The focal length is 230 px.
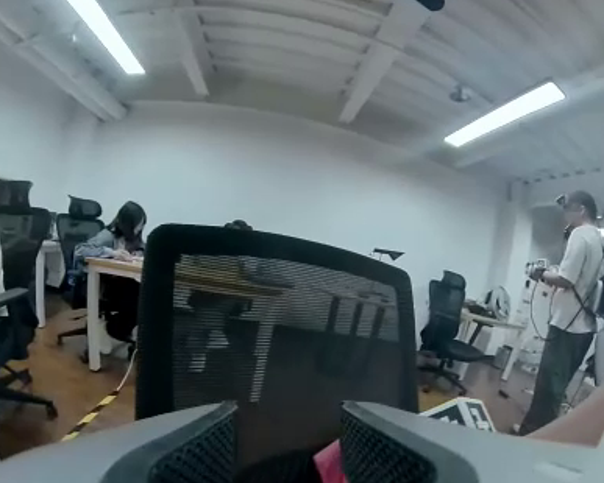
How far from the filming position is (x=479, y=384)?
195.8cm

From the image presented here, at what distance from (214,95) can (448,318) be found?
3325 mm

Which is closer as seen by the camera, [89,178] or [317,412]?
[317,412]

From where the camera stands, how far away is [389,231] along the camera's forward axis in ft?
9.265

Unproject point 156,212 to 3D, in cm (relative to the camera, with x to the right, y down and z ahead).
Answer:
(-164.3, -38.7, 245.7)

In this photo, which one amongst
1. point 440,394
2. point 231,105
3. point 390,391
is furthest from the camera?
point 231,105

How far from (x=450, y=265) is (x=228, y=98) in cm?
345.8

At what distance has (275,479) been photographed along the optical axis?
22.5 cm

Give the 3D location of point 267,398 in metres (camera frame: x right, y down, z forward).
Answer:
(-0.046, 0.212, 0.271)

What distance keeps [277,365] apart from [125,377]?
1.510 meters

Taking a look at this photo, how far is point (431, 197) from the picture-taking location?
2927 mm

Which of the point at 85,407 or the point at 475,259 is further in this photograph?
the point at 475,259

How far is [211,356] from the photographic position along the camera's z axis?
0.256 meters

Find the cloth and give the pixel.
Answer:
[334, 475]

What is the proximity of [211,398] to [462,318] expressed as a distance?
2798 millimetres

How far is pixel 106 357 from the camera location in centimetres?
124.2

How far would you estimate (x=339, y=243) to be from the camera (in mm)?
2731

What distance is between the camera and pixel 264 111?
2.590 metres
